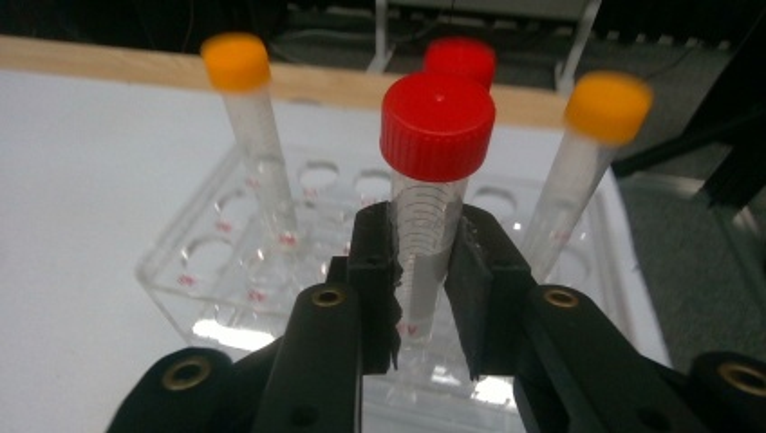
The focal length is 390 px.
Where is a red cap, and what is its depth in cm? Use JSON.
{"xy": [438, 103], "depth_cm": 6.5}
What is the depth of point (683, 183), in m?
1.134
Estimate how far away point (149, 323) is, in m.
0.194
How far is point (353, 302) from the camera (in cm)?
6.9
